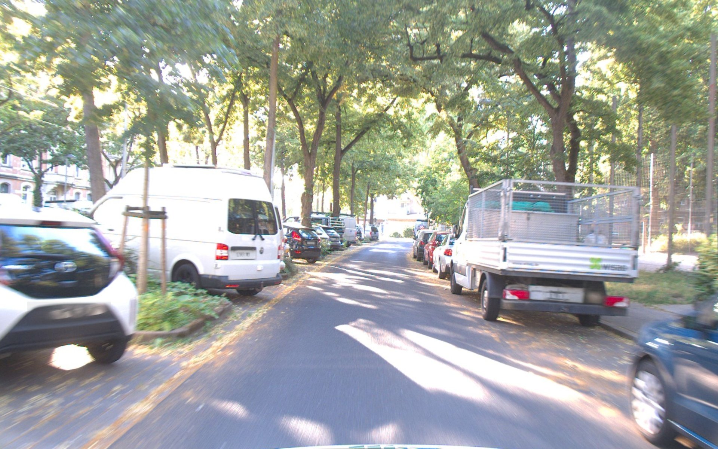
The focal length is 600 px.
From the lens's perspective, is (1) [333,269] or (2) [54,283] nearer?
(2) [54,283]

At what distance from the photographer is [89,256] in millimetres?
5584

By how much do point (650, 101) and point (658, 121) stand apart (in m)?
1.23

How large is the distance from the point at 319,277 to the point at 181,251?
686cm

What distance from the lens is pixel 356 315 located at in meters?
10.5

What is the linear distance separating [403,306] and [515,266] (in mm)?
3155

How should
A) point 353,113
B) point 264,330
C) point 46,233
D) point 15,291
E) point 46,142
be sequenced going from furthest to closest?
1. point 353,113
2. point 46,142
3. point 264,330
4. point 46,233
5. point 15,291

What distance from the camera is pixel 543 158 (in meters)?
23.2

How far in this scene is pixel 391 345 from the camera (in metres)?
7.76

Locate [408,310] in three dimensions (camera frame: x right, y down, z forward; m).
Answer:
(0.81, 1.57, 11.12)

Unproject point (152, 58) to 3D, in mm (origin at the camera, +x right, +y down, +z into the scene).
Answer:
(-3066, -2234, 8713)

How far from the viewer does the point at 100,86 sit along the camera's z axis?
8.70 m

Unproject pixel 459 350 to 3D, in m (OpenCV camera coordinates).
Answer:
(1.19, 1.56, 7.64)

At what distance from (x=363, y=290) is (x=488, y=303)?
15.3 ft

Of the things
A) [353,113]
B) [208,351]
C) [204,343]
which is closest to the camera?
[208,351]

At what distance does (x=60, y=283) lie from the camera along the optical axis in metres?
5.41

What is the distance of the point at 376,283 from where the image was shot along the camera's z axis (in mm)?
16641

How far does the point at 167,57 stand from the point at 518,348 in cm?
609

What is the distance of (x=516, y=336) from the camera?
29.5 ft

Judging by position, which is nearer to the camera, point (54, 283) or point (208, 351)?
point (54, 283)

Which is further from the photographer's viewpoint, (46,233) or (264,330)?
(264,330)

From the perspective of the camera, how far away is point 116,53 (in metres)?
7.93

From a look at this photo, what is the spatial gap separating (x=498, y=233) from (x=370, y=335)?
2.73 meters
